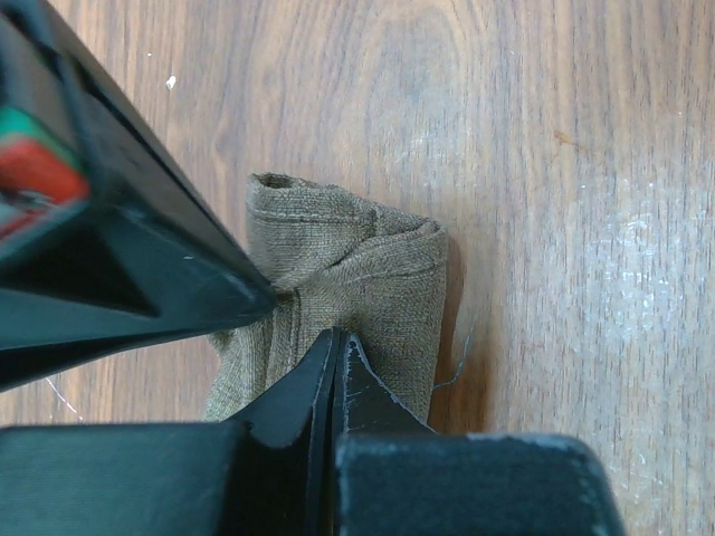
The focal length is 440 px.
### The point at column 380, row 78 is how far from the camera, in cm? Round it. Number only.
16

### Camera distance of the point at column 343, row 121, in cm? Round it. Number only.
17

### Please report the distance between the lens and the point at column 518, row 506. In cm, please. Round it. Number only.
3

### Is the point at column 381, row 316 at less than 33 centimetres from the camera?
Yes

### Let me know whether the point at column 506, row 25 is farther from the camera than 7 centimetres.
Yes

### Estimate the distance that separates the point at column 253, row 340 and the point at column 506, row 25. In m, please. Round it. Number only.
0.14

